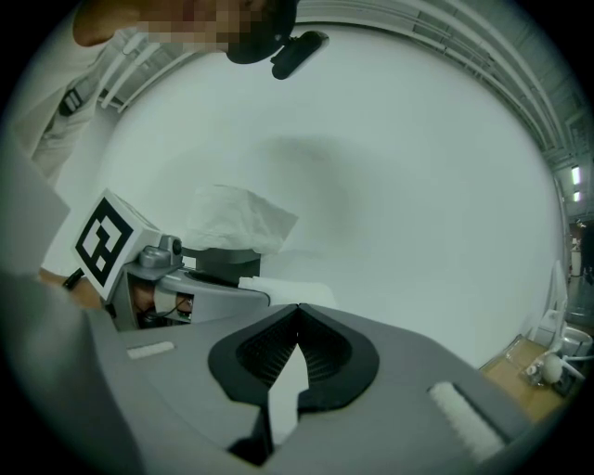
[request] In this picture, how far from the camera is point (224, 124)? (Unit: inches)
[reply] That's 12.3 inches.
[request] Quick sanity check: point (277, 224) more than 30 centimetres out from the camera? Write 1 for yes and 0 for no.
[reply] 0
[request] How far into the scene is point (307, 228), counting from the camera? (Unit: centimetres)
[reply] It's 26.9 centimetres away.
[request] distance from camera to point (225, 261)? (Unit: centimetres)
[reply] Close to 18.5 centimetres.
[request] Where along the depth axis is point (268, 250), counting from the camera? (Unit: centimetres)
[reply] Depth: 25.3 centimetres.
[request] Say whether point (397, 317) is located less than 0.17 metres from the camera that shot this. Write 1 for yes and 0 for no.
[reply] 0
